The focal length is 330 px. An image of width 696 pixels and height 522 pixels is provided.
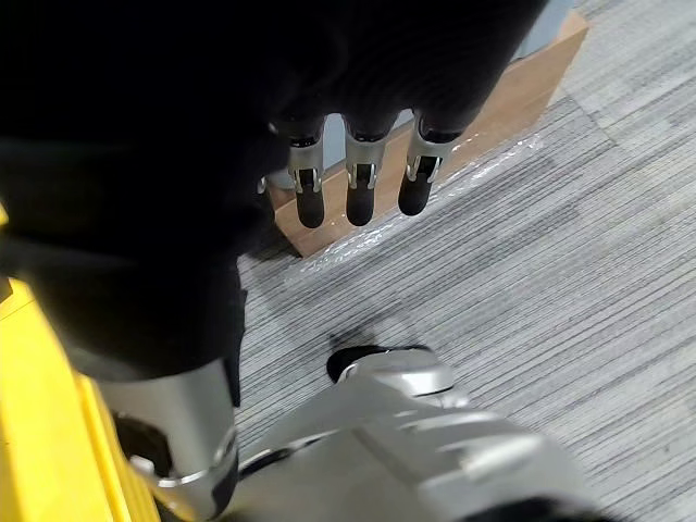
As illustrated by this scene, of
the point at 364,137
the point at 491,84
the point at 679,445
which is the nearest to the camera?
the point at 491,84

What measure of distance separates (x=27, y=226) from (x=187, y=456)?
51 millimetres

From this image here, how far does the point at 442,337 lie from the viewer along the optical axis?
562 mm

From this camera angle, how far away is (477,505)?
0.11 m

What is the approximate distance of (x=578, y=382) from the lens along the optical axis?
1.729 feet

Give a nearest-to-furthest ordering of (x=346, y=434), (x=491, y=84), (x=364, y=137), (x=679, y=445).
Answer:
(x=491, y=84) → (x=364, y=137) → (x=346, y=434) → (x=679, y=445)

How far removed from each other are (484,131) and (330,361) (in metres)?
0.48

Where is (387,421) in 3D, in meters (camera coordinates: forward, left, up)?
(0.179, -0.027, -0.081)

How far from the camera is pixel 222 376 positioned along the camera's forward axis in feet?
0.21

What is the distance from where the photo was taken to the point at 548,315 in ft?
1.79

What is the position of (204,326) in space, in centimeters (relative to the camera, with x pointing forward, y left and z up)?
(5.9, 2.4, -0.9)

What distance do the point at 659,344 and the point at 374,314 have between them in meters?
0.46

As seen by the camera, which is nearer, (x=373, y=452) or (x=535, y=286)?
(x=373, y=452)

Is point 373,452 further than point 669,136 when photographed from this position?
No

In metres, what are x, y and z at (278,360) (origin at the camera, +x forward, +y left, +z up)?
(0.587, 0.106, -0.155)

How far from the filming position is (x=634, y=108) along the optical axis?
1.874ft

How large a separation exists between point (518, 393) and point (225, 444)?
0.58 metres

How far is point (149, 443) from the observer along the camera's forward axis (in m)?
0.06

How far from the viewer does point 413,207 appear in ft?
0.58

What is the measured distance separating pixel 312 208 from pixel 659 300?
0.64 metres

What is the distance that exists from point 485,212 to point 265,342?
1.510 feet

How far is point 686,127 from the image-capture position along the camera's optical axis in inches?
21.95

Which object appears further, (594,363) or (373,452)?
(594,363)
